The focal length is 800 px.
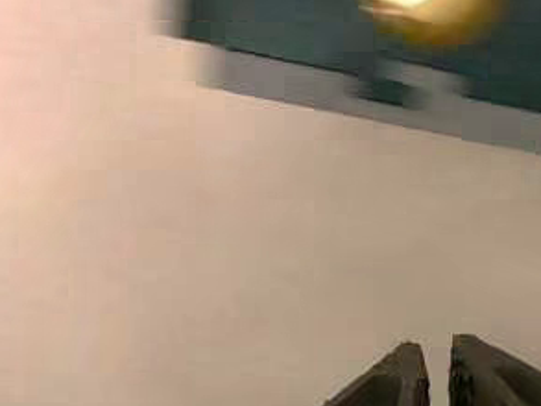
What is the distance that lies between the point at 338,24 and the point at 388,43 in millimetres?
14

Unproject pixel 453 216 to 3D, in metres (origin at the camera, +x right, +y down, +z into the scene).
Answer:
(0.070, 0.005, 0.298)

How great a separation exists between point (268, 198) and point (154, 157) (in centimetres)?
4.5

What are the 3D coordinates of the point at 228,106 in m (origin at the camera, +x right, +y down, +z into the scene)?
(-0.014, -0.035, 0.299)

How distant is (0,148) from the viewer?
1.055 feet

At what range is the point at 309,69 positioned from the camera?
8.38 inches

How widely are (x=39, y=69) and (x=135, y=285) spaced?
3.56 inches

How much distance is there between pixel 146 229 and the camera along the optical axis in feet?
1.059

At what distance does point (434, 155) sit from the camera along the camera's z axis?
0.957 ft

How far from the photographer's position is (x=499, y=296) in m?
0.305

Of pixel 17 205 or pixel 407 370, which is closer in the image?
pixel 407 370

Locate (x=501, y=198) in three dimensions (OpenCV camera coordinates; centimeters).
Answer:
(8.7, -0.2, 29.2)

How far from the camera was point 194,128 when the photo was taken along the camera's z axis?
305 mm

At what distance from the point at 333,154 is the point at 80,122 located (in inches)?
3.74

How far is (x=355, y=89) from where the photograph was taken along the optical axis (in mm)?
212

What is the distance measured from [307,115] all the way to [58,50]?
93 millimetres

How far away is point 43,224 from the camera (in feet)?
1.082

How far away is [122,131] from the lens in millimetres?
310

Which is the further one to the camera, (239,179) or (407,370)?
(239,179)

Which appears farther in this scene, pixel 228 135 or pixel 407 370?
pixel 228 135

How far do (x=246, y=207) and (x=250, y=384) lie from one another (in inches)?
3.14
